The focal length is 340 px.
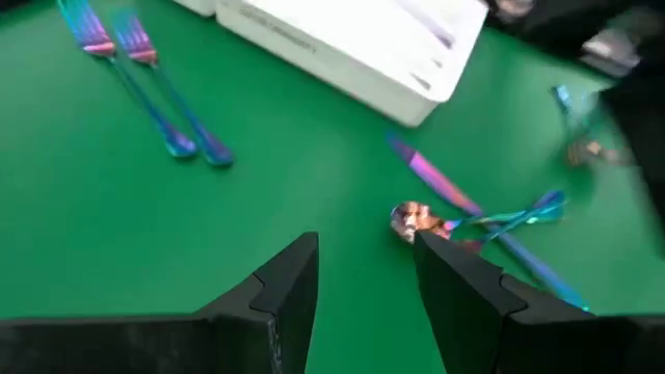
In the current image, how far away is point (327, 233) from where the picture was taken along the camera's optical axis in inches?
10.36

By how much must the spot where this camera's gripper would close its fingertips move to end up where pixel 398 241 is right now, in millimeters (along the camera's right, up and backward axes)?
(42, -23, -166)

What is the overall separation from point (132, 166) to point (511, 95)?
0.477 m

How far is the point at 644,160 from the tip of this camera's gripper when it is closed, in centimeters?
13.4

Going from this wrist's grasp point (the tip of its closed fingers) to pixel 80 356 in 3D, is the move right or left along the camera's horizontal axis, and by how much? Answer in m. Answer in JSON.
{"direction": "left", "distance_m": 0.038}

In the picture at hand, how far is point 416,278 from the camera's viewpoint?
25.9cm

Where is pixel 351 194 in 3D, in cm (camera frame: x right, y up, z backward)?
(1.4, -0.4, -29.2)

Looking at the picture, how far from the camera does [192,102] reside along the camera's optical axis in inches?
12.07

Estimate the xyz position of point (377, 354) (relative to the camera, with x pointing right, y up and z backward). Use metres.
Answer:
(0.028, -0.107, -0.219)

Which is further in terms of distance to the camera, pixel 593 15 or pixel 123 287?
pixel 123 287

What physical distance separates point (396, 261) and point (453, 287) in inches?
7.59

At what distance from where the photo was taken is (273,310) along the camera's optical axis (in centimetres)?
5.9

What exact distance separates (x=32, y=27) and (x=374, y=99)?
12.92 inches

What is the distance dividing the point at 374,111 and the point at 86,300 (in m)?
0.298

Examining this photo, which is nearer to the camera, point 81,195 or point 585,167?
point 81,195

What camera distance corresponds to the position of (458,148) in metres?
0.372

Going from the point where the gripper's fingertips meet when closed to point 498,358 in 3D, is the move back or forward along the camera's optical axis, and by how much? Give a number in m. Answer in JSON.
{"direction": "back", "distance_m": 0.050}

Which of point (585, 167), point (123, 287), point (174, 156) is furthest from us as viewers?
point (585, 167)

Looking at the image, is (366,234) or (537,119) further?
(537,119)

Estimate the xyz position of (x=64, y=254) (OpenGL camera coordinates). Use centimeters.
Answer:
(-16.6, -3.9, -20.4)

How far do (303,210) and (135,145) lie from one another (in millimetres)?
142

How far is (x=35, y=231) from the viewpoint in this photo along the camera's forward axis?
20.7 cm

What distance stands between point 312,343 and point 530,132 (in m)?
0.384

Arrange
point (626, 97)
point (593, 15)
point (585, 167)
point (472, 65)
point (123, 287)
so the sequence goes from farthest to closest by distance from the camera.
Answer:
point (472, 65)
point (585, 167)
point (123, 287)
point (626, 97)
point (593, 15)

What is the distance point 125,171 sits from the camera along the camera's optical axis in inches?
9.75

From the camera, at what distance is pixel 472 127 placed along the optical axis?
402 mm

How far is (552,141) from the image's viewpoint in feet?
1.411
